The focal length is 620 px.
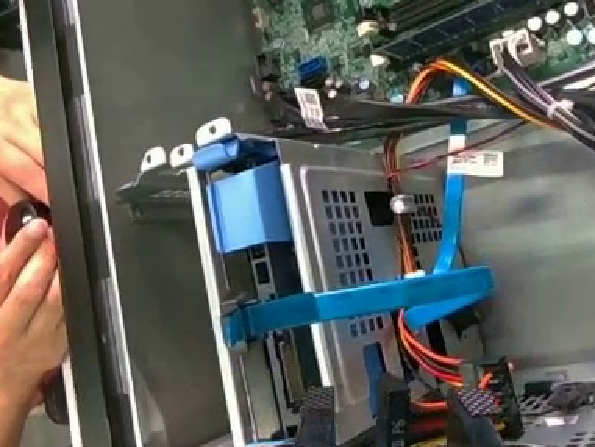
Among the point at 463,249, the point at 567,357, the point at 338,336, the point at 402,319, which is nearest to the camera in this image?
the point at 338,336

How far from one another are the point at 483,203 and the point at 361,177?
98 millimetres

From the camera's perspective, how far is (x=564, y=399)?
268mm

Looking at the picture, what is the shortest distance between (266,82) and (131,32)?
0.107 metres

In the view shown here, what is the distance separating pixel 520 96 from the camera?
0.249 metres

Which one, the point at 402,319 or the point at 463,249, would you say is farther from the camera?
the point at 463,249

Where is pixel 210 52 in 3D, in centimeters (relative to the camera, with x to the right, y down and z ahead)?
(-5.0, -9.9, 35.9)

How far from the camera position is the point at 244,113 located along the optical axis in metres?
0.371

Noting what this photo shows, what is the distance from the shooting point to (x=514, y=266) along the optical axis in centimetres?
32.3

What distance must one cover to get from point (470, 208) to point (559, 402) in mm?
113

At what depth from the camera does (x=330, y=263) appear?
234 mm

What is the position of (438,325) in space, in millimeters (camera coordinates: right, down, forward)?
(67, 48, 293)

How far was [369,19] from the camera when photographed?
333 mm

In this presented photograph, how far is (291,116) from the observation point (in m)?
0.310

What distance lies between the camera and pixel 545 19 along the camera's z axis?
0.285 meters

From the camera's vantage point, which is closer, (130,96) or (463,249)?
(130,96)

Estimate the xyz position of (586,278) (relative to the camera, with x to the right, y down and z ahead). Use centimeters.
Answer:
(14.5, 2.8, 30.1)

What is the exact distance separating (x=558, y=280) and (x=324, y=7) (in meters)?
0.209

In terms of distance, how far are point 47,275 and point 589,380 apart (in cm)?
39.1

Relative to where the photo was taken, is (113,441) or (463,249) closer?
(113,441)

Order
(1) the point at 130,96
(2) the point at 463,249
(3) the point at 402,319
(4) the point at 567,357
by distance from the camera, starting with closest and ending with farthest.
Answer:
(3) the point at 402,319 → (1) the point at 130,96 → (4) the point at 567,357 → (2) the point at 463,249

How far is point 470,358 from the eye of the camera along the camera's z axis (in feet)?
1.022

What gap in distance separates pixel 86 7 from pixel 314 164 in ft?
0.413
